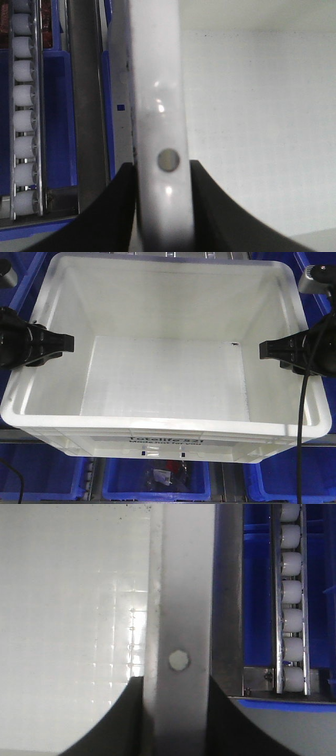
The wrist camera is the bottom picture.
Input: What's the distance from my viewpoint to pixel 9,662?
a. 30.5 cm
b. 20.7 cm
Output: a.
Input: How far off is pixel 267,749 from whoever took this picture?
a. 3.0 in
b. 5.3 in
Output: a.
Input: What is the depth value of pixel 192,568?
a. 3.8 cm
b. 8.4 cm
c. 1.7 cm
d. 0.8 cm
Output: b.
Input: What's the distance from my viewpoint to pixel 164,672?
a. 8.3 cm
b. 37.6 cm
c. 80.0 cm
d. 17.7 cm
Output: a.
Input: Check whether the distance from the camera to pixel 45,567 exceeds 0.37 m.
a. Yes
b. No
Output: b.
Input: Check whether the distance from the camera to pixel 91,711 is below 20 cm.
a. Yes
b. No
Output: b.
